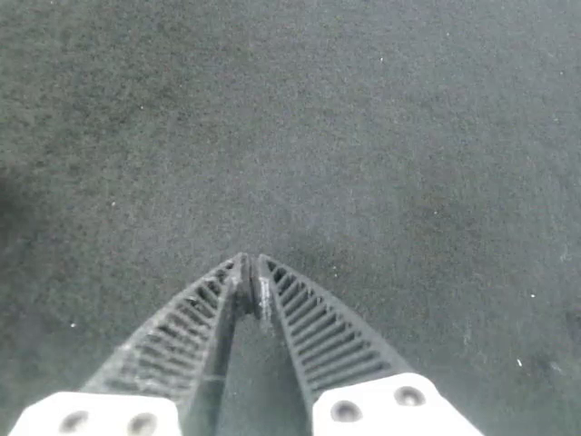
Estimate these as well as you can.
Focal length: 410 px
distance camera pixel column 229, row 232
Answer:
16.7cm
How far back from the lens is pixel column 58, row 245?
Answer:
15.2cm
Work out how far pixel column 517, row 301 is from the camera's viewpoint.
Answer:
18.4cm
